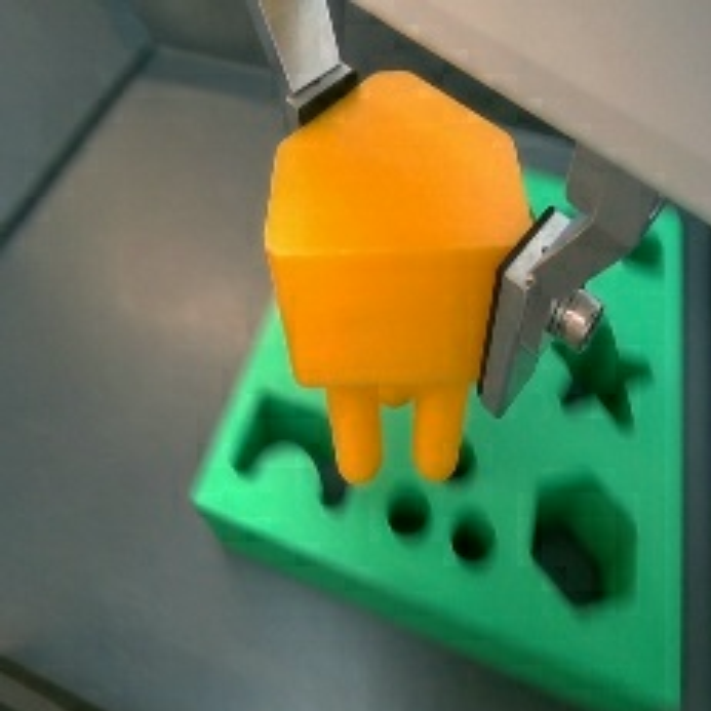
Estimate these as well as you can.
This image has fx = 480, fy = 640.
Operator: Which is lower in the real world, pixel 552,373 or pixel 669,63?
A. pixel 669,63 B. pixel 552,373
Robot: B
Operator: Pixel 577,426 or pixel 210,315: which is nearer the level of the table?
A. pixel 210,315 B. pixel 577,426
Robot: A
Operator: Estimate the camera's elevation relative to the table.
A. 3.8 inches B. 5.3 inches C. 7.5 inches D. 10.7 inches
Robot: D
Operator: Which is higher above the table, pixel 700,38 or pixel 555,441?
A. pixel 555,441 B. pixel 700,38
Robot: B
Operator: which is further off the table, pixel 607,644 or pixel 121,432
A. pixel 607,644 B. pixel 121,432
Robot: A
